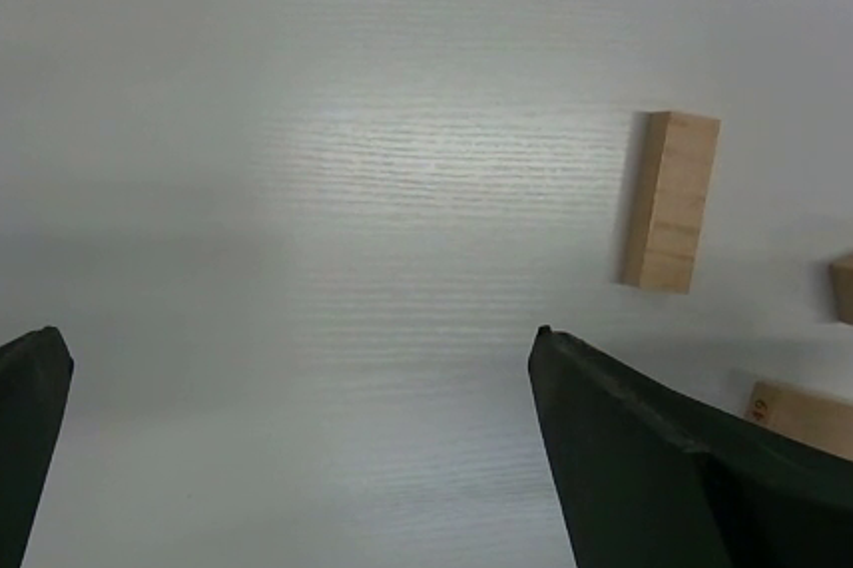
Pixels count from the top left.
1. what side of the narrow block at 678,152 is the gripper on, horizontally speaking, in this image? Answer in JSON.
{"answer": "left"}
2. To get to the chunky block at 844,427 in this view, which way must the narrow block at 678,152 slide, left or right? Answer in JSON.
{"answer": "right"}
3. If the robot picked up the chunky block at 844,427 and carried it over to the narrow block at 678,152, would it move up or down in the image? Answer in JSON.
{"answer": "up"}
